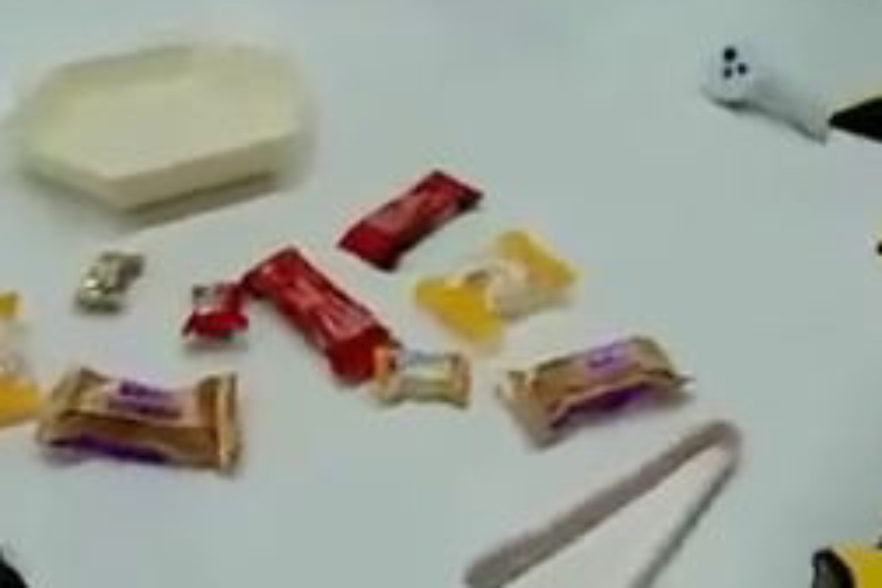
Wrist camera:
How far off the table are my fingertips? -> 12.3 centimeters
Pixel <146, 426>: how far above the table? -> 1.7 centimeters
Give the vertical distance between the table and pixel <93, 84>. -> 1.7 centimeters
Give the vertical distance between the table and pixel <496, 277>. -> 2.0 centimeters
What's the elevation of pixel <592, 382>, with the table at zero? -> 1.7 centimeters
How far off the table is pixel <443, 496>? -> 0.0 centimeters
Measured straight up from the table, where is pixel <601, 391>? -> 1.6 centimeters
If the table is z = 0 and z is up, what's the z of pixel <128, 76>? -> 1.8 centimeters
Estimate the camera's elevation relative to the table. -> 23.3 centimeters
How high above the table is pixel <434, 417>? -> 0.0 centimeters
